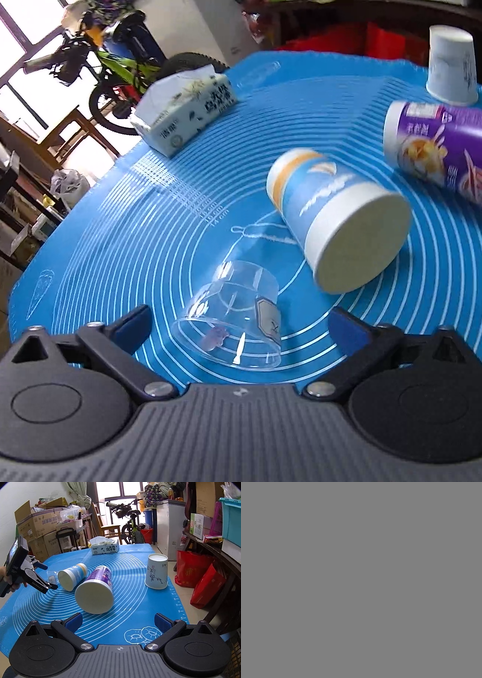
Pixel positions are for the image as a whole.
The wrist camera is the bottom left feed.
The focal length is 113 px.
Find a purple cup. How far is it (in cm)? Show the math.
Pixel: (96, 590)
Endpoints: (74, 592), (112, 588)
Apparent size = √((112 - 74)² + (592 - 588)²) = 38 px
True size ≈ 7.4 cm
Depth = focal length · true size / apparent size = 113 · 7.4 / 38 = 22.0 cm
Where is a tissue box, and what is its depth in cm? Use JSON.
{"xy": [104, 547], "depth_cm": 51.3}
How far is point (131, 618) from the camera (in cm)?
22.3
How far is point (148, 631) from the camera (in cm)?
19.5
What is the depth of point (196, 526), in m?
0.679
